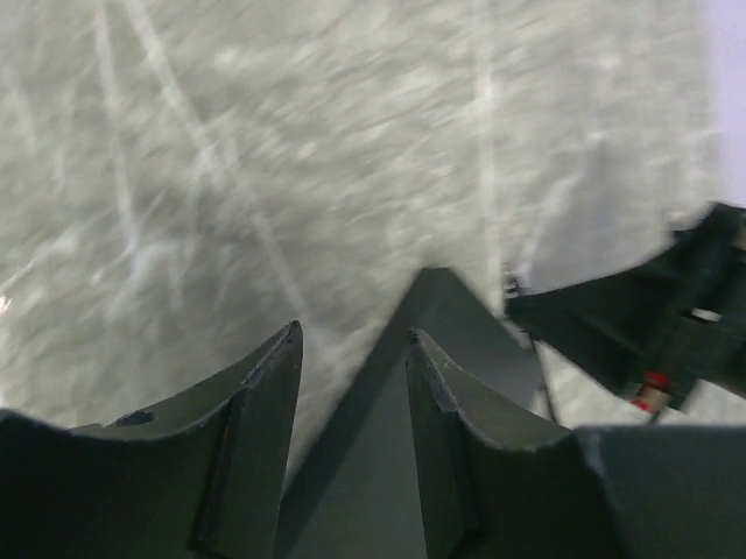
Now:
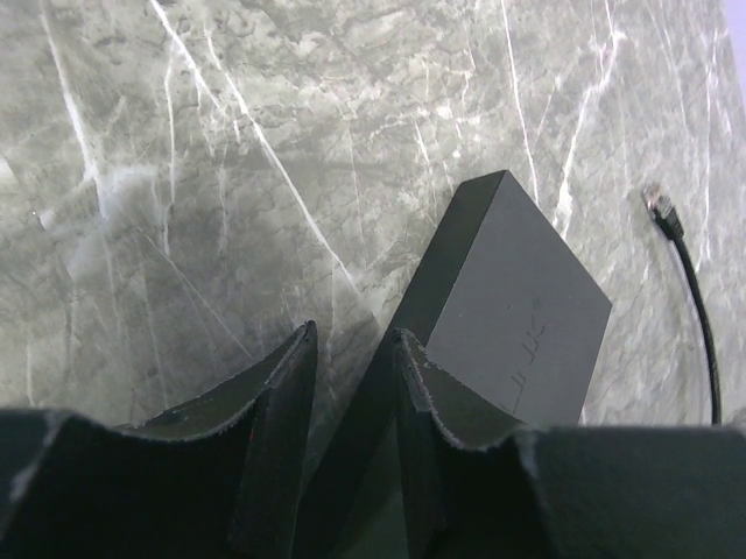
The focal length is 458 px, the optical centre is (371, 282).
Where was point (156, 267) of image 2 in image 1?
[169, 317]
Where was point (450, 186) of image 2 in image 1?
[410, 265]
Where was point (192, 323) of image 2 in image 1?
[189, 359]
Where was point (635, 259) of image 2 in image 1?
hidden
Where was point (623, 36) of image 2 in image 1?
[600, 136]
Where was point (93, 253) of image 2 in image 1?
[126, 304]
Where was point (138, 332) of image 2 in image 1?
[149, 363]
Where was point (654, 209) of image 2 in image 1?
hidden
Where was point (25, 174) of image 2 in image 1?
[88, 247]
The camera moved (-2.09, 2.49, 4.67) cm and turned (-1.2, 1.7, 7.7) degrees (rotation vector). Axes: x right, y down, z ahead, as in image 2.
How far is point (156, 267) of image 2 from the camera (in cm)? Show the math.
In image 1: (169, 317)
Lens distortion: small
Without the rotation = (169, 317) rotated by (1.2, -1.7, -7.7) degrees = (159, 336)
Shift in y = 336 - 267 = 69 px
Pixels from centre = 336 - 282 = 54 px
Depth = (focal length × move down - pixels from centre × move ahead) / shift = (458 × 2.49 - 54 × 4.67) / 69 = (1140.42 - 252.18) / 69 = 888.24 / 69 = 12.9 cm
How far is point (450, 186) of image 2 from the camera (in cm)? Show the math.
In image 1: (410, 265)
Lens distortion: small
Without the rotation = (410, 265) rotated by (1.2, -1.7, -7.7) degrees = (393, 251)
Shift in y = 251 - 186 = 65 px
Pixels from centre = 251 - 282 = -31 px
Depth = (focal length × move down - pixels from centre × move ahead) / shift = (458 × 2.49 - (-31) × 4.67) / 65 = (1140.42 - (-144.77)) / 65 = 1285.19 / 65 = 19.8 cm
